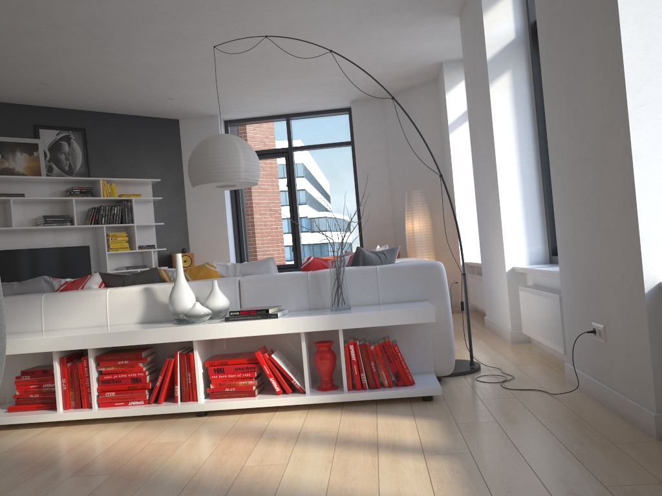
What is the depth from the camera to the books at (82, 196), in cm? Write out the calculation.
Edge pixels: (68, 196), (93, 196)
Real size parallel to the image plane ≈ 31.1 cm
Size in the image = 93 - 68 = 25 px
Focal length ≈ 570 px
Depth = focal length × real size / size in the image = 570 × 31.1 / 25 = 709.1 cm
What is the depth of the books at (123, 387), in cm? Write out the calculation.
Edge pixels: (97, 390), (156, 382)
Real size parallel to the image plane ≈ 34.2 cm
Size in the image = √((156 - 97)² + (390 - 382)²) = 60 px
Depth = focal length × real size / size in the image = 570 × 34.2 / 60 = 324.9 cm
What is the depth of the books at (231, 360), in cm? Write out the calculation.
Edge pixels: (205, 361), (256, 357)
Real size parallel to the image plane ≈ 29.2 cm
Size in the image = √((256 - 205)² + (361 - 357)²) = 51 px
Depth = focal length × real size / size in the image = 570 × 29.2 / 51 = 326.4 cm
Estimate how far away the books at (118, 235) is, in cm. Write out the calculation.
Edge pixels: (106, 235), (127, 234)
Real size parallel to the image plane ≈ 27.7 cm
Size in the image = √((127 - 106)² + (235 - 234)²) = 21 px
Depth = focal length × real size / size in the image = 570 × 27.7 / 21 = 751.9 cm
